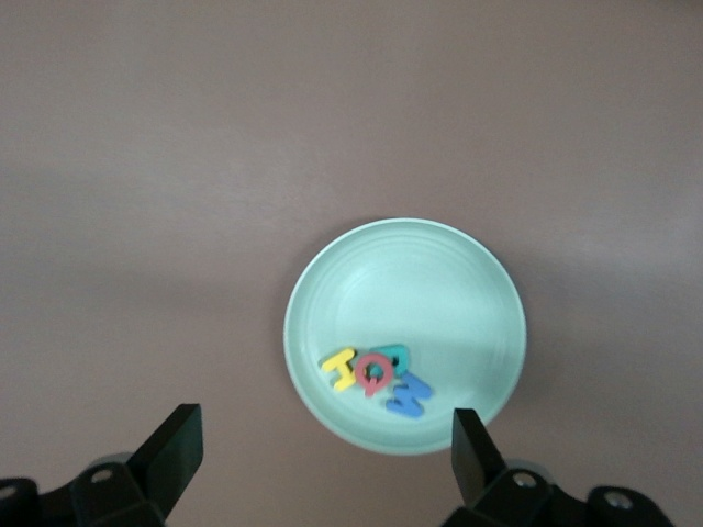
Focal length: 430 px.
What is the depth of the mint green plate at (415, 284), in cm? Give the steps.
True size ≈ 19.8 cm
Edge pixels: (302, 397), (505, 273)
Size in the image = √((505 − 302)² + (397 − 273)²) = 238 px
Distance = focal length × true size ÷ size in the image = 430 × 19.8 ÷ 238 = 35.8 cm
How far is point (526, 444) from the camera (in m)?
0.38
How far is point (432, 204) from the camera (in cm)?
36.7
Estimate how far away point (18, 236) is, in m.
0.39
